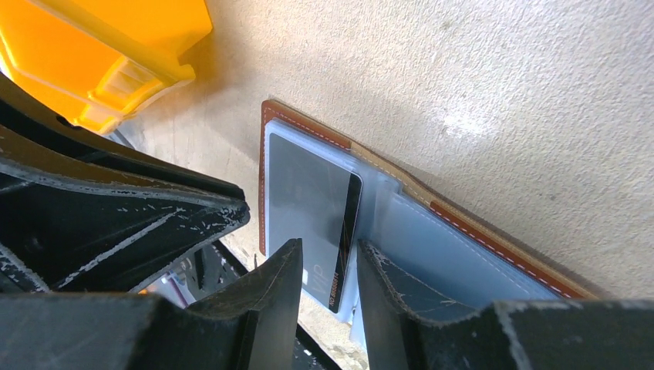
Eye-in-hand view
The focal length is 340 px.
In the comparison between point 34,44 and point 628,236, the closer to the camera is point 628,236.
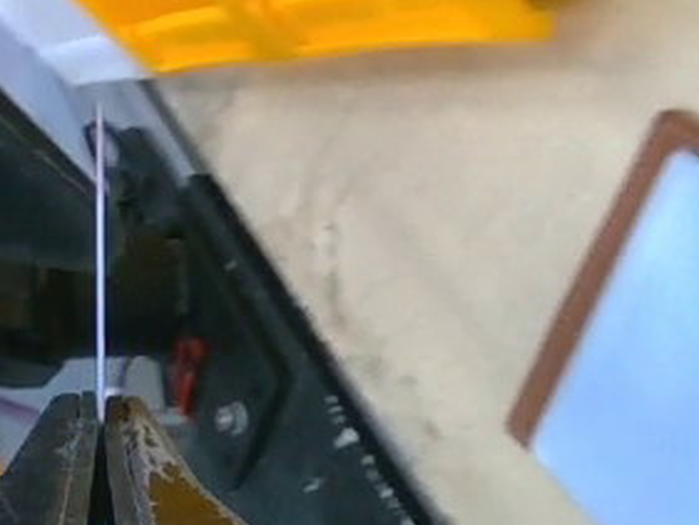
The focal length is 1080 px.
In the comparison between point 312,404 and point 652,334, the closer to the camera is point 652,334.
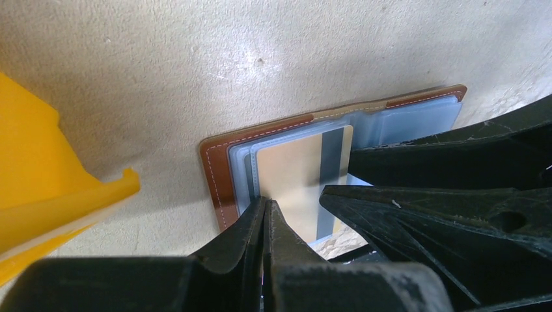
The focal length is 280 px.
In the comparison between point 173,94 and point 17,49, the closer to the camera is point 17,49.
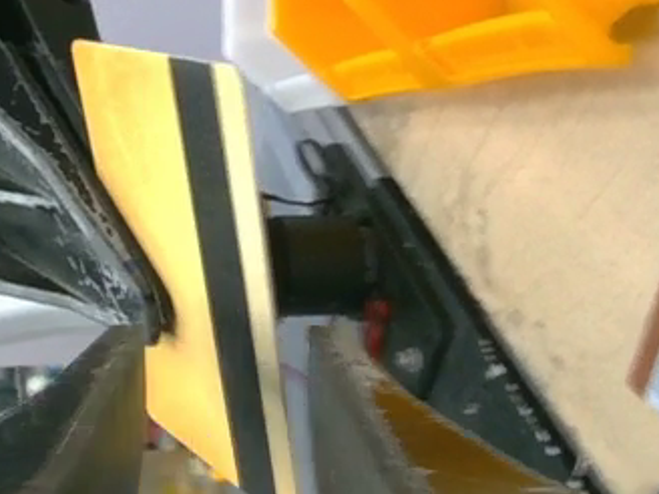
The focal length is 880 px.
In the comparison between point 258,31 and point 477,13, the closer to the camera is point 477,13.
